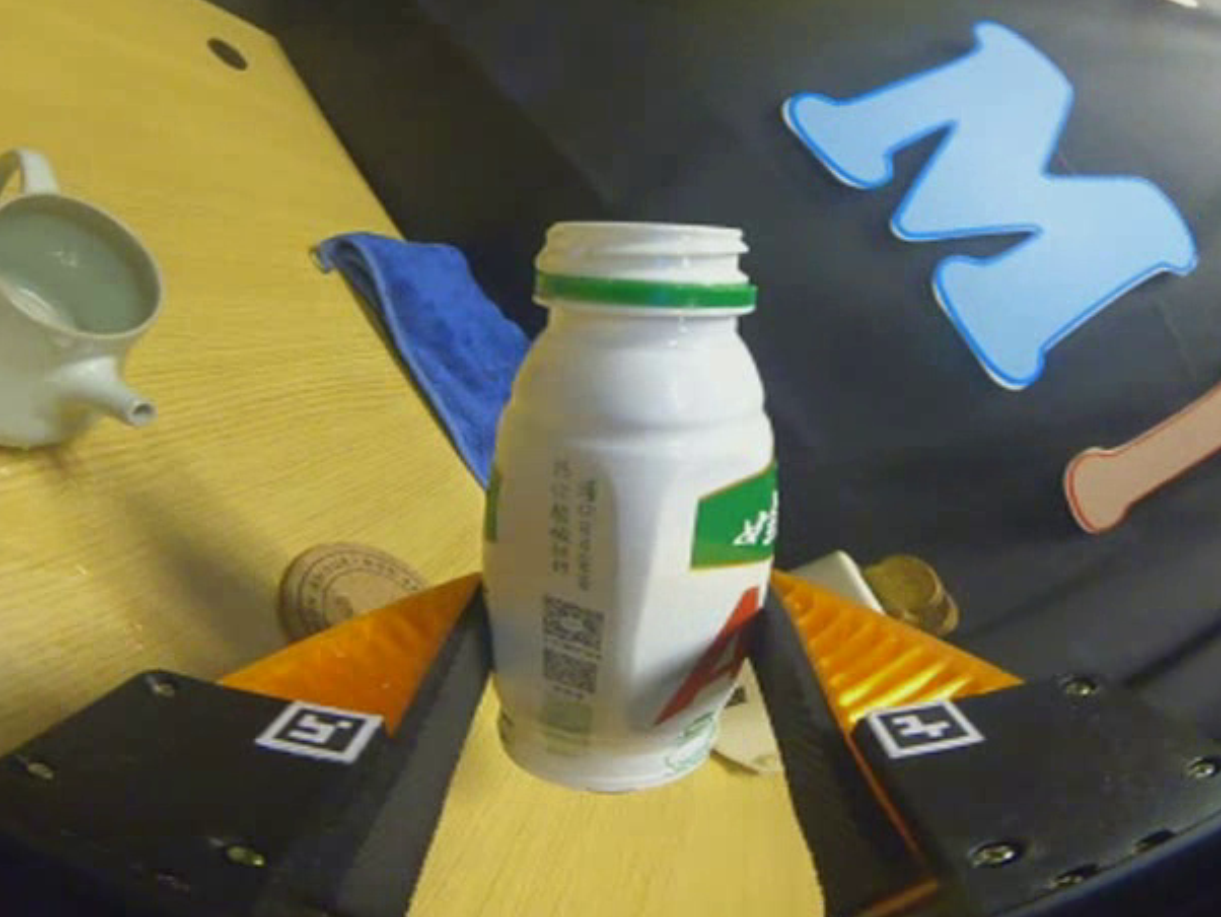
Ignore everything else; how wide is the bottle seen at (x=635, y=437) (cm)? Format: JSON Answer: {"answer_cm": 5.1}
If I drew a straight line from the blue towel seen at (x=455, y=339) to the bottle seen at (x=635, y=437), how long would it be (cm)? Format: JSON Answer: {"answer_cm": 33.6}
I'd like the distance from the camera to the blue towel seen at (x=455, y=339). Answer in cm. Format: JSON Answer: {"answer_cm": 41.9}
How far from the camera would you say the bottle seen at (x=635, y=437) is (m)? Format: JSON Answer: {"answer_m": 0.101}
